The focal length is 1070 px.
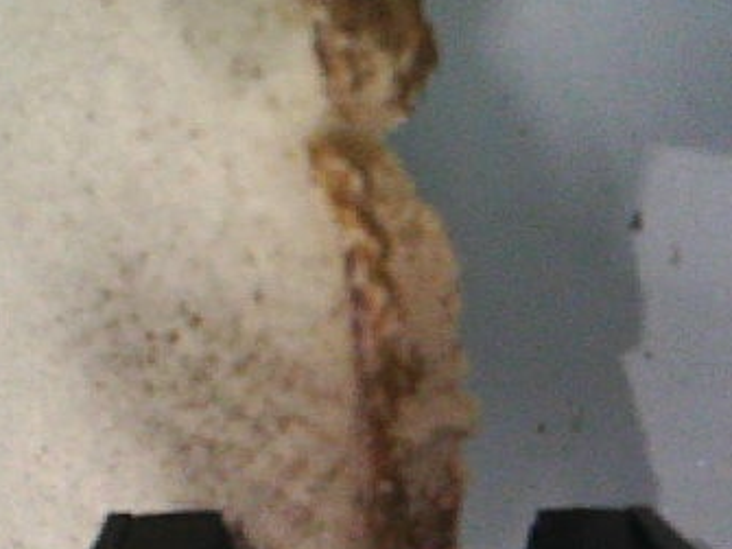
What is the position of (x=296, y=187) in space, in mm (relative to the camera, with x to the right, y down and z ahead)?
(-6, -8, 98)

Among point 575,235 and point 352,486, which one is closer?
point 352,486

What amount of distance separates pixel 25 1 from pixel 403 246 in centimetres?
5.6

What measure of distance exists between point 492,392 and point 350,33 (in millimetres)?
53

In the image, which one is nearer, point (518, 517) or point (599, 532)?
point (599, 532)

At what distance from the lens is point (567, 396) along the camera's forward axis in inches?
4.89

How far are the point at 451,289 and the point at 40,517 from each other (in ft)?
0.247

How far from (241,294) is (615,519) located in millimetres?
44

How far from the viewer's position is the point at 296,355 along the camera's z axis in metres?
0.101

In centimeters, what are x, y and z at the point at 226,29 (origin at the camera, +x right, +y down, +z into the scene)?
(-1.3, -2.3, 10.0)

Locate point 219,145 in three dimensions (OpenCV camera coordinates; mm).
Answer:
(-14, -12, 104)

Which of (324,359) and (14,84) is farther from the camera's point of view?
(14,84)

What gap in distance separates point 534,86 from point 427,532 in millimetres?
51

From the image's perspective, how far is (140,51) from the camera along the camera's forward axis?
0.358 feet

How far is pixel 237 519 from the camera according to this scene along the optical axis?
0.110 m

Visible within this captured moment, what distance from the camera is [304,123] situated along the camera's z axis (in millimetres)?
96

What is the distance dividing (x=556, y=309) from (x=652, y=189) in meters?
0.018

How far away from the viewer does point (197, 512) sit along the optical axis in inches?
4.33

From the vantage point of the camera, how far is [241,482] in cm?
10.9

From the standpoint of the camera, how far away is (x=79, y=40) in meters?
0.116

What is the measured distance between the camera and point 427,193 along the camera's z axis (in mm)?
129
